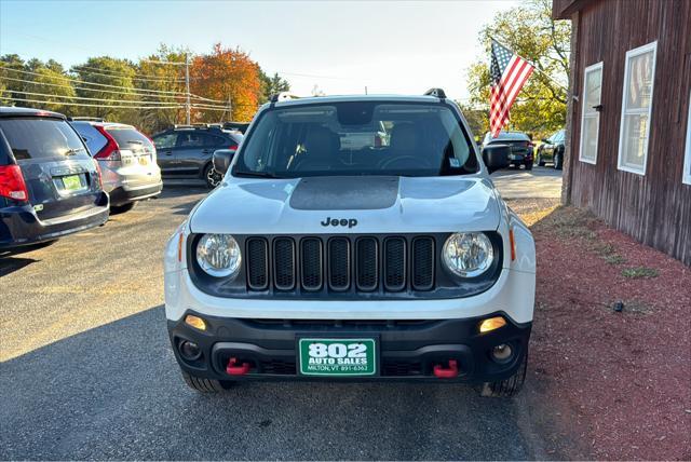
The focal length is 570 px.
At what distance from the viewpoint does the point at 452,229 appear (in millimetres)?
2711

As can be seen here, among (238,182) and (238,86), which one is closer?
(238,182)

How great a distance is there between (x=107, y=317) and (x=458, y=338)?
3.52 metres

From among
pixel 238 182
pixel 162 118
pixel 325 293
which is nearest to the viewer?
pixel 325 293

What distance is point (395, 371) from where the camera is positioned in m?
2.72

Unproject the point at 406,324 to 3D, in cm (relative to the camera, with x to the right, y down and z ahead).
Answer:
(29, 44, 268)

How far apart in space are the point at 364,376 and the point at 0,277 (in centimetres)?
551

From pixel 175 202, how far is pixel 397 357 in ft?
35.7

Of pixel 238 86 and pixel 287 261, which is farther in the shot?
pixel 238 86

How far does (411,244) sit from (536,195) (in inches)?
462

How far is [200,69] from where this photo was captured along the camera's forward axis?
219 ft

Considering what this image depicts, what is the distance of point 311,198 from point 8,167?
4.39 meters

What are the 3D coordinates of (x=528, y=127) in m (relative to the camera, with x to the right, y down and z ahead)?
(11.09, -6.25, 34.41)

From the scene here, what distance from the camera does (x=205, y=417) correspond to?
3.25 meters

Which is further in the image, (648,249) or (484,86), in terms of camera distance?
(484,86)

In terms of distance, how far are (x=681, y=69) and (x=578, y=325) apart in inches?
145

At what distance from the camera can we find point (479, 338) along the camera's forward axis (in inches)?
105

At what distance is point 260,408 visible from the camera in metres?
3.35

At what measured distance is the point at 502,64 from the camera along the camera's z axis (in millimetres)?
12820

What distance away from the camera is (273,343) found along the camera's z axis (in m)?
2.69

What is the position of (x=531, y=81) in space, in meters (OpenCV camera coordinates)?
(10.18, -8.17, 31.02)

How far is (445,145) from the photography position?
3.98m

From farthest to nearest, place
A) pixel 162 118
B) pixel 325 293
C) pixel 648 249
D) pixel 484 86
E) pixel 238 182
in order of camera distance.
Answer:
pixel 162 118, pixel 484 86, pixel 648 249, pixel 238 182, pixel 325 293
